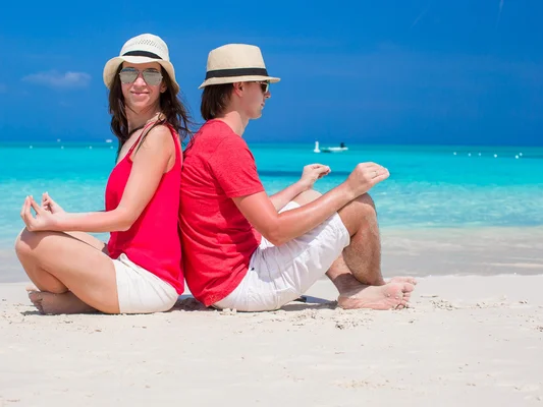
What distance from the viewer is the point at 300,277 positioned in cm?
399

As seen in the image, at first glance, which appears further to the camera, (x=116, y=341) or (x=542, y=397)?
(x=116, y=341)

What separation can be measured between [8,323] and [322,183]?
70.8 feet

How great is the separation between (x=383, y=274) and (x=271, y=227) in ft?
10.3

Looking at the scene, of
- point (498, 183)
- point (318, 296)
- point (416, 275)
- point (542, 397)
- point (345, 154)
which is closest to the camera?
point (542, 397)

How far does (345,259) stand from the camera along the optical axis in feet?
13.7

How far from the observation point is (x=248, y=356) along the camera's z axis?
10.5ft

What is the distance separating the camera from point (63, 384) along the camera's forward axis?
277 centimetres

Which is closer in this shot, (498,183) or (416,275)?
(416,275)

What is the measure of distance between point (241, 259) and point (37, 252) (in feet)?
3.40

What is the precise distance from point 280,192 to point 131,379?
183cm

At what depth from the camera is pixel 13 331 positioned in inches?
145

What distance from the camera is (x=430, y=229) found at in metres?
10.4

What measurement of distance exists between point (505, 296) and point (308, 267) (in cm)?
171

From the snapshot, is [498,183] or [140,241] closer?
[140,241]

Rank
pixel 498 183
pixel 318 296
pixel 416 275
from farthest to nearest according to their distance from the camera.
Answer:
pixel 498 183 → pixel 416 275 → pixel 318 296

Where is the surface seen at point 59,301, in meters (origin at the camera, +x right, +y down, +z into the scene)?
(-1.15, 0.53, 4.08)

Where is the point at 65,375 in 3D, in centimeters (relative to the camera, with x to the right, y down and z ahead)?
(-79, 66, 288)

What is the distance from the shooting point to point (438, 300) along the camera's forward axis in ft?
15.6

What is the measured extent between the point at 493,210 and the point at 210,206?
443 inches

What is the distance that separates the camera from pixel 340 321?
12.7ft

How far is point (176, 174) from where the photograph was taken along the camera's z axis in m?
3.88

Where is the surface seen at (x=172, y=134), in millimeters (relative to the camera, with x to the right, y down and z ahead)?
(-505, -351, 3854)
